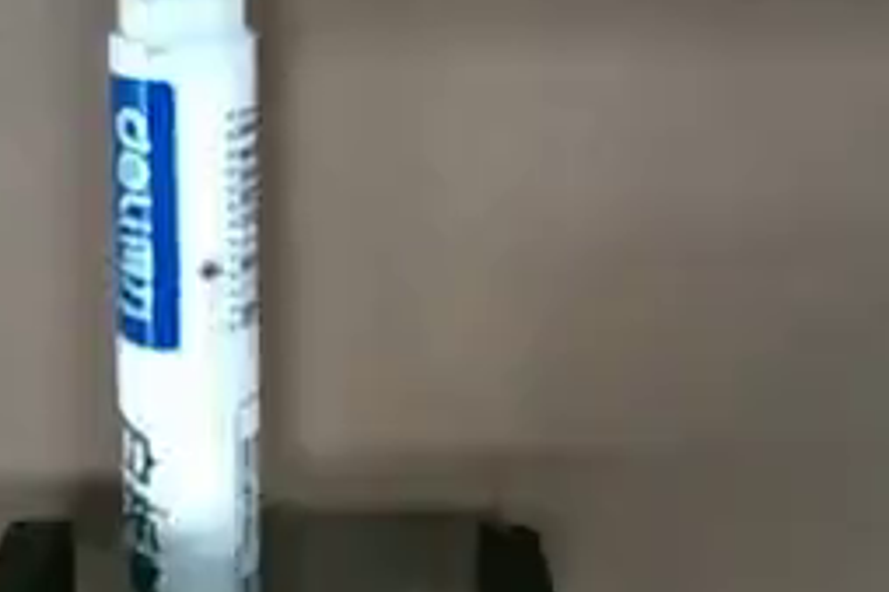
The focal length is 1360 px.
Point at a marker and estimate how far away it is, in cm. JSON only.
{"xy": [183, 50], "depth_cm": 12.5}
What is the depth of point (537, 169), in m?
0.146
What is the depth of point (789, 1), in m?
0.141
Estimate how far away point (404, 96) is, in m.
0.145
